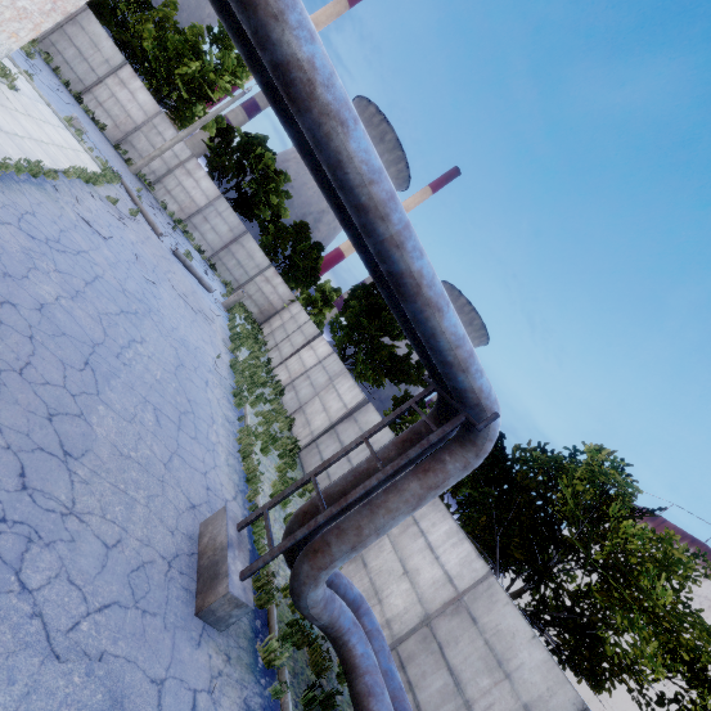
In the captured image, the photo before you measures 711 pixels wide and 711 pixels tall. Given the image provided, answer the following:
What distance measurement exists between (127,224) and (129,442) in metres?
12.6

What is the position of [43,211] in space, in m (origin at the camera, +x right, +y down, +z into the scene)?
(-7.52, -3.45, 9.69)

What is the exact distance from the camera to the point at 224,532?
263 inches

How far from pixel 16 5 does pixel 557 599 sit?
2160cm

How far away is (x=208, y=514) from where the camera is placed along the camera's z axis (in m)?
7.73

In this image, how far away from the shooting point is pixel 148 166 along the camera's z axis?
26362 millimetres

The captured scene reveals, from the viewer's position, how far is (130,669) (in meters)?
4.31

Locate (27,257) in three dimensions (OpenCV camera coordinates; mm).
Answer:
(-6285, -1867, 7718)

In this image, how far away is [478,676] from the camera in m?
8.26

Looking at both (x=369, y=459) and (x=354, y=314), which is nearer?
(x=369, y=459)

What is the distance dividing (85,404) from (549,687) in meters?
9.53

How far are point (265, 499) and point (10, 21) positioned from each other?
1465 centimetres

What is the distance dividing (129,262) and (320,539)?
36.7 ft

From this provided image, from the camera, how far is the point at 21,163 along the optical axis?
31.4 ft

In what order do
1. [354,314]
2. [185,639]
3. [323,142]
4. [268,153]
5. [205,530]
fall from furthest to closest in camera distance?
[268,153] → [354,314] → [205,530] → [185,639] → [323,142]

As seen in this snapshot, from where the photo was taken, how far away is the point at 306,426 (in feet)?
59.9

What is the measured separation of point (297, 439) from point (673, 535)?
1291 centimetres

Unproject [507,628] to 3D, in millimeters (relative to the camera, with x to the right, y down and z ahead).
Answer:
(3132, 5659, 8611)

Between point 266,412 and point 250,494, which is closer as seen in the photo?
point 250,494

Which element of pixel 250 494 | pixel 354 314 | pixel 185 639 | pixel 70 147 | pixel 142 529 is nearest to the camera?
pixel 185 639

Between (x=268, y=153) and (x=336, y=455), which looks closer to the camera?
(x=336, y=455)

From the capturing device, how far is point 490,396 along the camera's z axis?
6117mm

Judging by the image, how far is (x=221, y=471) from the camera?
9.46m
